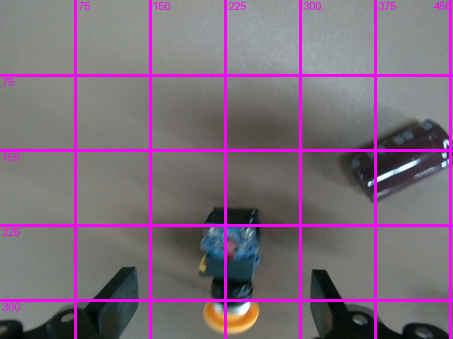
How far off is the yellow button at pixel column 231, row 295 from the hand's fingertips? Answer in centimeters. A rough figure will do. 4 cm
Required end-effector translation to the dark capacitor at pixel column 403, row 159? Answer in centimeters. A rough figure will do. 10 cm right / 6 cm up / 1 cm forward
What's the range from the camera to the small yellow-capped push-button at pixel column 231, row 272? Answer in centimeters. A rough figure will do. 19 cm
